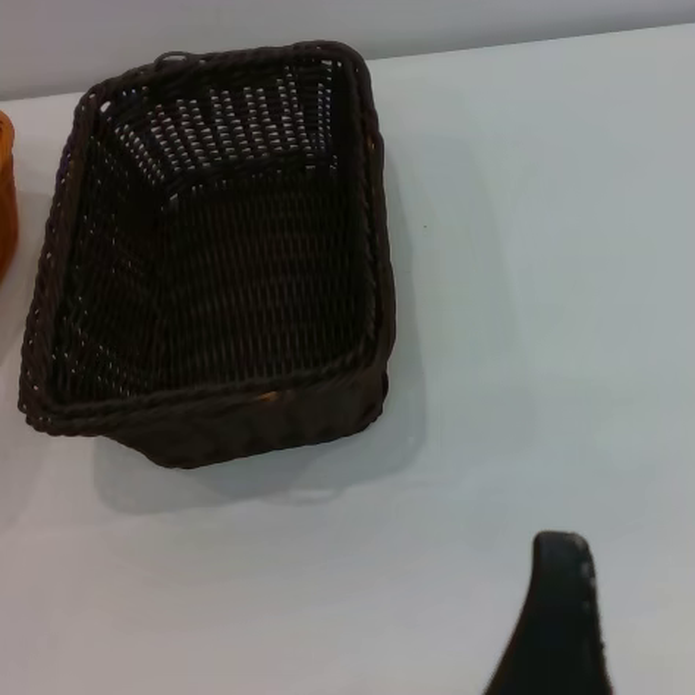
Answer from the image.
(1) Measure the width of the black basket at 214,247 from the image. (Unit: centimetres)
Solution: 19.3 cm
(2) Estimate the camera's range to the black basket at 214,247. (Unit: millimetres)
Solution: 611 mm
